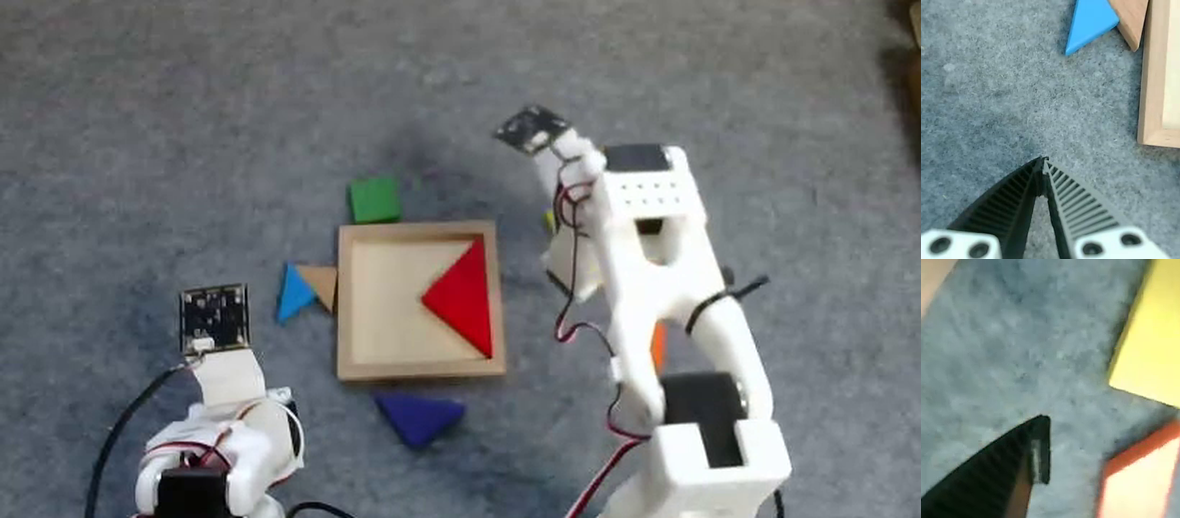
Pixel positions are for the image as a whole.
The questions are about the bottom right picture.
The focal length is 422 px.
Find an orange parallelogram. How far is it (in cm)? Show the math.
Position in the image: (1136, 493)
Endpoints: (1101, 485), (1168, 502)
Size in pixels = √((1168 − 1101)² + (502 − 485)²) = 69 px
Physical size ≈ 2.7 cm
Distance from the camera = focal length × physical size / size in pixels = 422 × 2.7 / 69 = 16.5 cm
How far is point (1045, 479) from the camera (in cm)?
11.4
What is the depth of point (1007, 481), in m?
0.097
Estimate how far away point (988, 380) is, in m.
0.152
